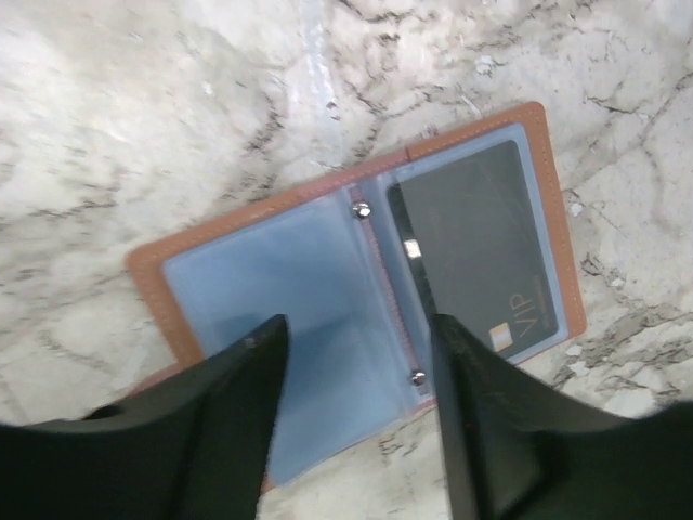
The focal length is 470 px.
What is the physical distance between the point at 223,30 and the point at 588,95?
0.14 metres

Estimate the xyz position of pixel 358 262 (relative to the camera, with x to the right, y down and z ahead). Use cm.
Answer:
(0.5, 0.1, 17.1)

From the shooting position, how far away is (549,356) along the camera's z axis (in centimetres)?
21.1

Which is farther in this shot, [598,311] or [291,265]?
[598,311]

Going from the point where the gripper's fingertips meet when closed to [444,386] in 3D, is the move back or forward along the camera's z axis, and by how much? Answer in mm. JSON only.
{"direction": "back", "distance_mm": 36}

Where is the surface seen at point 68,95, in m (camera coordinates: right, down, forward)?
(-0.081, -0.048, 0.144)

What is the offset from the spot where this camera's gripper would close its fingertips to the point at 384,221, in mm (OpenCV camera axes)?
(10, -34, 21)

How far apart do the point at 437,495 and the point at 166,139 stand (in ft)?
0.61

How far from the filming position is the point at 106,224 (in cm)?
15.4

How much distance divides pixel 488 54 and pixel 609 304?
5.05 inches

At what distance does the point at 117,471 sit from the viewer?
0.172 ft

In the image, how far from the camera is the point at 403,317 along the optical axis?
179mm

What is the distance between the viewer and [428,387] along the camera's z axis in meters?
0.19

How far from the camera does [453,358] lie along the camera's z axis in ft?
0.34

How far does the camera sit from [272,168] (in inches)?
6.39

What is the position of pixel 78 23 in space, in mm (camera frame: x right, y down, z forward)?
(-77, -68, 141)

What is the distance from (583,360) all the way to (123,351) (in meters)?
0.20

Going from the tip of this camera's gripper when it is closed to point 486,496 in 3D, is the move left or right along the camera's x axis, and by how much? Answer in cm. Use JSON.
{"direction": "right", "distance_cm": 1.8}

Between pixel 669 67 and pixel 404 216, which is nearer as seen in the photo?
pixel 404 216

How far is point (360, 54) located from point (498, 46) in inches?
2.15

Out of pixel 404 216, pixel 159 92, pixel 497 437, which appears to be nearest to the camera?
pixel 497 437

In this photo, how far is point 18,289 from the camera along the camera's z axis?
0.15 m

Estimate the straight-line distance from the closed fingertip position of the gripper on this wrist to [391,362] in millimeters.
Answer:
41

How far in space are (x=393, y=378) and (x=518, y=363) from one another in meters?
0.06

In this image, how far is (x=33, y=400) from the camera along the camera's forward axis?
0.523 feet

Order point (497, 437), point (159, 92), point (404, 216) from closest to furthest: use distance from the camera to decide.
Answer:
point (497, 437)
point (159, 92)
point (404, 216)
